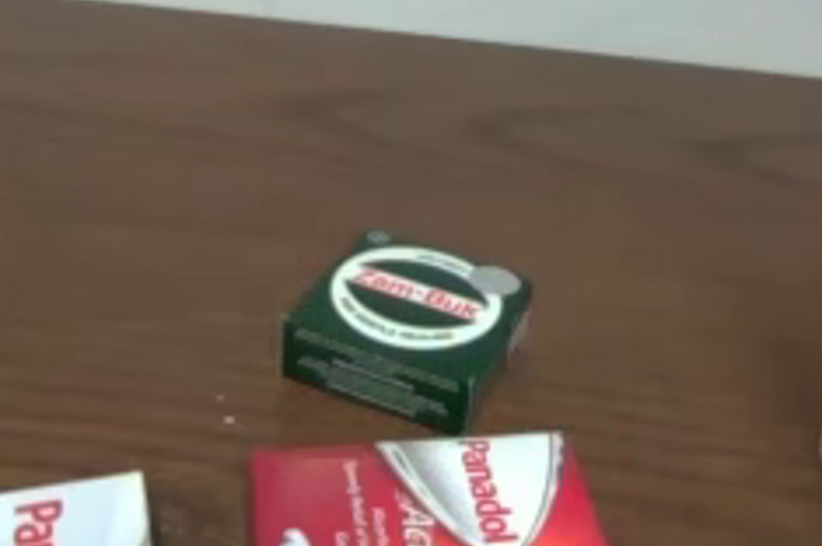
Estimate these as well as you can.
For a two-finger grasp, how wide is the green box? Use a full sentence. The green box measures 69mm across.
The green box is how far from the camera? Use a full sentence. The camera is separated from the green box by 358mm.
